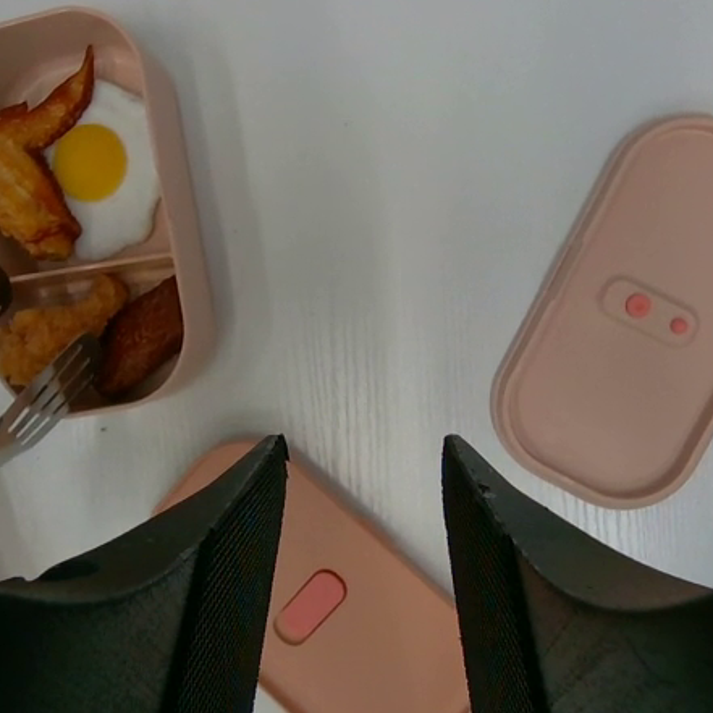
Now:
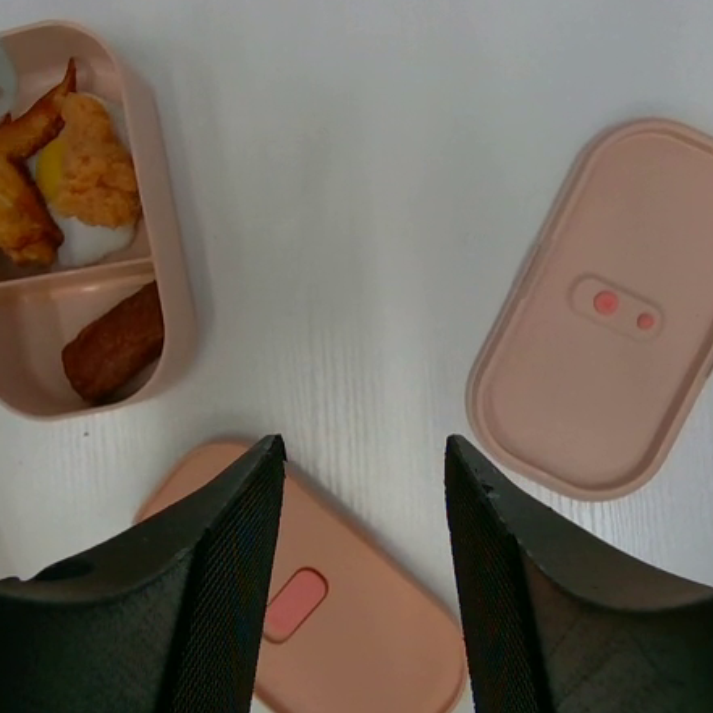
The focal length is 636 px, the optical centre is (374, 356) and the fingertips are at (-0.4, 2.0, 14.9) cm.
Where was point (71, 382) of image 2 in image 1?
[89, 378]
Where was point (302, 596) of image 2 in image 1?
[319, 598]
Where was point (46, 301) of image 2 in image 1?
[63, 295]
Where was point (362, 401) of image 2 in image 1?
[384, 402]
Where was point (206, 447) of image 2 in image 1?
[224, 445]
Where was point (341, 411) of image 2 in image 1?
[363, 411]
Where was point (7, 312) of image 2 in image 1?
[23, 306]
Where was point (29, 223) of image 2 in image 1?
[47, 216]
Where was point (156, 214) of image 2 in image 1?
[175, 207]
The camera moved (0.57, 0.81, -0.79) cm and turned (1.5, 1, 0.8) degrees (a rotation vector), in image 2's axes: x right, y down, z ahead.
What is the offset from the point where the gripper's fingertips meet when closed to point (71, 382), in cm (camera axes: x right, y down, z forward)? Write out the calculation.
Same point in image 1: (89, 378)
Lens distortion: small
Without the rotation = (89, 378) rotated by (-1.5, -1, -0.8) degrees = (76, 399)
Disparity in y = 399 - 382 = 17 px
Pixels from centre = 399 - 356 = 43 px
Depth = (focal length · move down - pixels from centre · move ahead) / disparity = (636 · 0.81 - 43 · (-0.79)) / 17 = (515.16 - (-33.97)) / 17 = 549.13 / 17 = 32.3 cm
Right of the camera = (x - centre x) · depth / focal length = (71 - 374) · 32.3 / 636 = -15.4 cm
Down from the camera = (y - centre y) · depth / focal length = (382 - 356) · 32.3 / 636 = 1.3 cm
Offset = (right, down, depth) - fingertips = (-15.4, 1.3, 32.3) - (-0.4, 2.0, 14.9) = (-15.0, -0.7, 17.4) cm
Between the fingers? no
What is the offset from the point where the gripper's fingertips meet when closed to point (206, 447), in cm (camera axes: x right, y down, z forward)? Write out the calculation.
Same point in image 1: (224, 445)
Lens distortion: small
Without the rotation = (224, 445) rotated by (-1.5, -1, -0.8) degrees = (213, 465)
Disparity in y = 465 - 447 = 18 px
Pixels from centre = 465 - 356 = 109 px
Depth = (focal length · move down - pixels from centre · move ahead) / disparity = (636 · 0.81 - 109 · (-0.79)) / 18 = (515.16 - (-86.11)) / 18 = 601.27 / 18 = 33.4 cm
Right of the camera = (x - centre x) · depth / focal length = (206 - 374) · 33.4 / 636 = -8.8 cm
Down from the camera = (y - centre y) · depth / focal length = (447 - 356) · 33.4 / 636 = 4.8 cm
Offset = (right, down, depth) - fingertips = (-8.8, 4.8, 33.4) - (-0.4, 2.0, 14.9) = (-8.4, 2.8, 18.5) cm
Between the fingers? no
